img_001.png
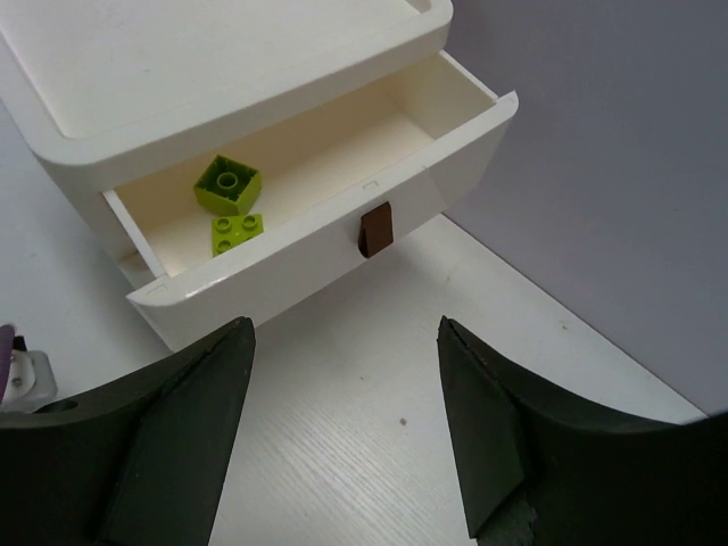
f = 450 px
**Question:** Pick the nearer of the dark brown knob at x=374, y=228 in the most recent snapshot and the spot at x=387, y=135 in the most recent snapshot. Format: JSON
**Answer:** {"value": "dark brown knob at x=374, y=228 in the most recent snapshot"}

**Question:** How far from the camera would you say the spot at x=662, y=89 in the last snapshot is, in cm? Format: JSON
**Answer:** {"value_cm": 29.7}

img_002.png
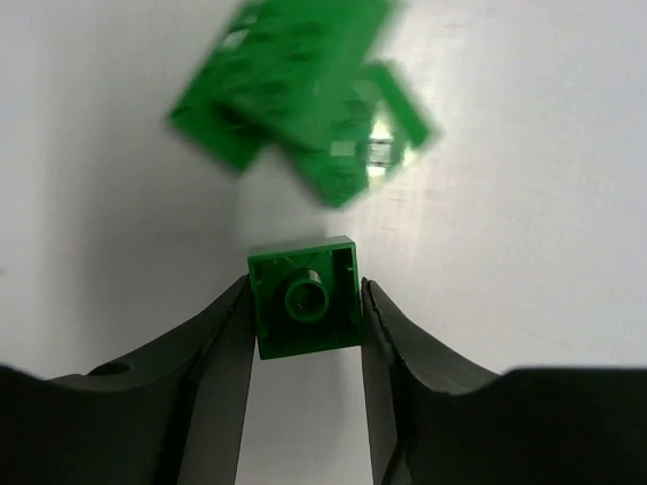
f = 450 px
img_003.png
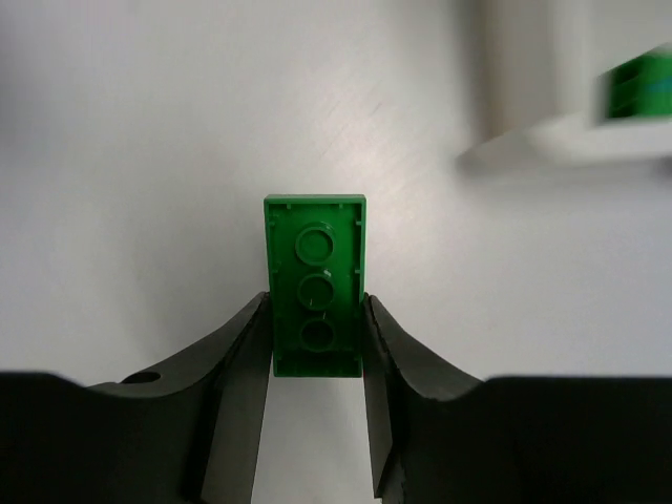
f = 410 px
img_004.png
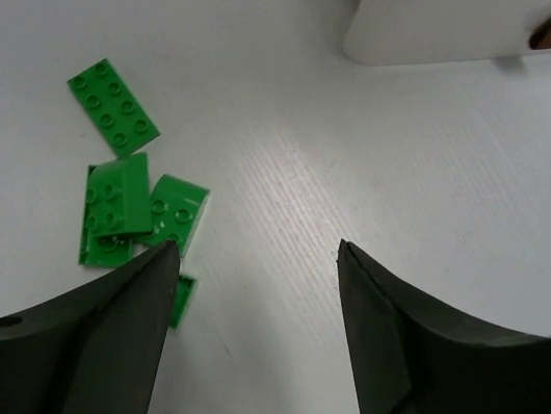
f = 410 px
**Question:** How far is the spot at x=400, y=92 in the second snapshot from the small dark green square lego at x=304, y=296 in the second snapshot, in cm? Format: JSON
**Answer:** {"value_cm": 7.7}

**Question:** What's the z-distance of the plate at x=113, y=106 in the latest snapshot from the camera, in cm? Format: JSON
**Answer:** {"value_cm": 27.0}

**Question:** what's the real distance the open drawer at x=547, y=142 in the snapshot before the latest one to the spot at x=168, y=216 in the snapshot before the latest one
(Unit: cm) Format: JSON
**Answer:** {"value_cm": 19.0}

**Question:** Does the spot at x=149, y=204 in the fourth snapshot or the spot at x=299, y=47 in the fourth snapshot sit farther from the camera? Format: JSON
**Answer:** {"value": "spot at x=299, y=47 in the fourth snapshot"}

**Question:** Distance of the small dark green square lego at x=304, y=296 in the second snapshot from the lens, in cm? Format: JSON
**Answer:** {"value_cm": 13.7}

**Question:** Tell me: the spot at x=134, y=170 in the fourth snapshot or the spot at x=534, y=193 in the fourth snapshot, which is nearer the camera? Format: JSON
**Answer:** {"value": "spot at x=134, y=170 in the fourth snapshot"}

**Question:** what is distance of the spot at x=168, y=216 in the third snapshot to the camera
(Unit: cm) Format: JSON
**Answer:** {"value_cm": 22.7}

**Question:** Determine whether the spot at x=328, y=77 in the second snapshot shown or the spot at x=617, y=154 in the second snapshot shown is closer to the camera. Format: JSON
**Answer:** {"value": "spot at x=328, y=77 in the second snapshot shown"}

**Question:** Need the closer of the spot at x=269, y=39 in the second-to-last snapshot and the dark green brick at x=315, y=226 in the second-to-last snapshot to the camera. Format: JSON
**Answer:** {"value": "dark green brick at x=315, y=226 in the second-to-last snapshot"}

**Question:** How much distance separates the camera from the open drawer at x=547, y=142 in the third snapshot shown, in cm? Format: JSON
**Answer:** {"value_cm": 16.2}

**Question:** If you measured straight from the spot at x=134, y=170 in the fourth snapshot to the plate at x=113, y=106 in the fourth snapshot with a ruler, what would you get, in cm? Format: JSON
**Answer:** {"value_cm": 6.3}

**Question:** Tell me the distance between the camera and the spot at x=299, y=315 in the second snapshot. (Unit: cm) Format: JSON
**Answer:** {"value_cm": 13.2}

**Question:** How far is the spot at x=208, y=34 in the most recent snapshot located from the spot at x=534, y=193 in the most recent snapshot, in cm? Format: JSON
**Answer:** {"value_cm": 26.3}

